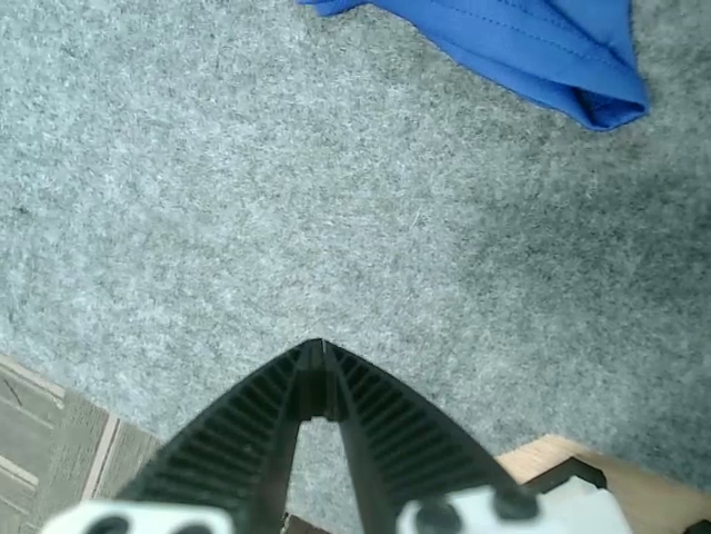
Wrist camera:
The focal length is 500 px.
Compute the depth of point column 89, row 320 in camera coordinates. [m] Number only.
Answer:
0.255
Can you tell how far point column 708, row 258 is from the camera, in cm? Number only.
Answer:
18.7
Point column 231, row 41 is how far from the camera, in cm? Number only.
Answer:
21.9
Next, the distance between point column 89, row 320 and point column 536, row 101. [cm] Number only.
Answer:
22.9
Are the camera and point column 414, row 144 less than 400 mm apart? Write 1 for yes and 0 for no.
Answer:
1
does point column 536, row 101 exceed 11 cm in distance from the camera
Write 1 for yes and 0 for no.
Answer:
1
